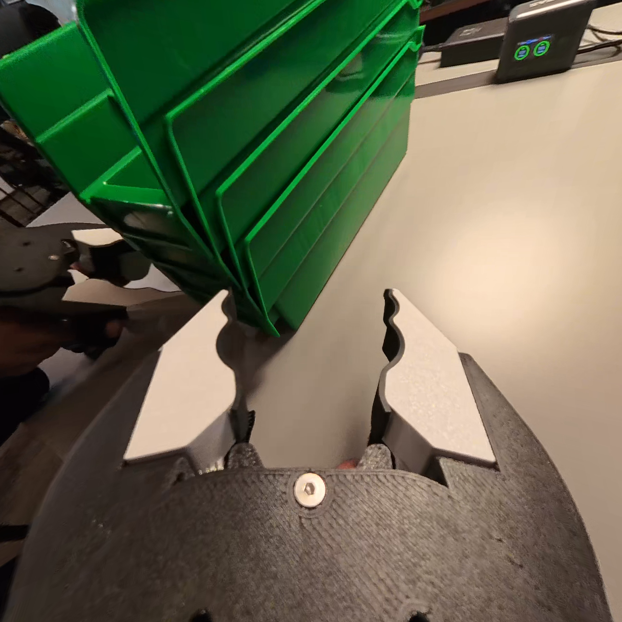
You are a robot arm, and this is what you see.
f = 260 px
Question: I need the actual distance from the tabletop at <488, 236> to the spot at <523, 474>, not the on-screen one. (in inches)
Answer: 8.0

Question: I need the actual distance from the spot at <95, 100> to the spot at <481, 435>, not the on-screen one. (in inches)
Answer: 9.0

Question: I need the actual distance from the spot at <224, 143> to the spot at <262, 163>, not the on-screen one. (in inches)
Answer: 0.8

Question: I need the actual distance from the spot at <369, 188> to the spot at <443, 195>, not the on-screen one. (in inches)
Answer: 2.9

